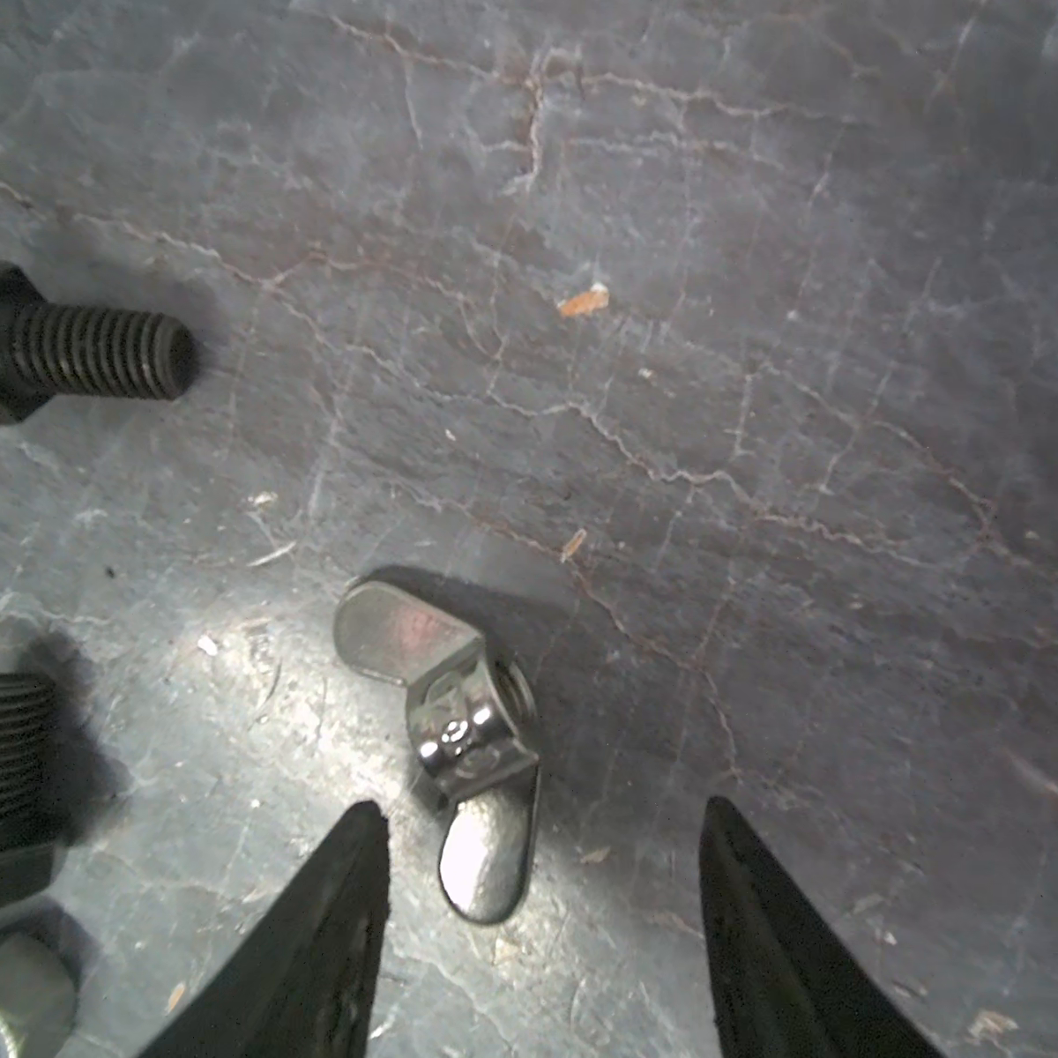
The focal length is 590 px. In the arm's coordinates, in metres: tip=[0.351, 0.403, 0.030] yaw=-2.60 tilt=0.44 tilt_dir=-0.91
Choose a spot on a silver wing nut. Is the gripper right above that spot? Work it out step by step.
Silver wing nut: at (444, 733)
Where the gripper would land: (537, 832)
Offset right in the image ≈ -0.015 m
Offset up in the image ≈ 0.015 m
Image right, in the arm's axes = (cos(yaw), sin(yaw)) = (cos(-2.60), sin(-2.60)) = (-0.857, -0.516)
Image up, in the arm's axes = (-sin(yaw), cos(yaw)) = (0.516, -0.857)
Move = offset right * image right + offset up * image up = -0.015 * (-0.857, -0.516) + 0.015 * (0.516, -0.857) = (0.021, -0.005) m
New position = tip + move = (0.351, 0.403) + (0.021, -0.005) = (0.372, 0.398) m
Distance to move = sqrt(0.021^2 + (-0.005)^2) = 0.022 m
Lined up (within 0.02 m)? 0.022 >= 0.02, so no
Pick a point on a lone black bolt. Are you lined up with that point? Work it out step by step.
Lone black bolt: at (41, 342)
Where the gripper would land: (537, 832)
Offset right in the image ≈ -0.077 m
Offset up in the image ≈ 0.074 m
Image right, in the arm's axes = (cos(yaw), sin(yaw)) = (cos(-2.60), sin(-2.60)) = (-0.857, -0.516)
Image up, in the arm's axes = (-sin(yaw), cos(yaw)) = (0.516, -0.857)
Move = offset right * image right + offset up * image up = -0.077 * (-0.857, -0.516) + 0.074 * (0.516, -0.857) = (0.104, -0.024) m
New position = tip + move = (0.351, 0.403) + (0.104, -0.024) = (0.455, 0.379) m
Distance to move = sqrt(0.104^2 + (-0.024)^2) = 0.107 m
Lined up (within 0.02 m)? 0.107 >= 0.02, so no
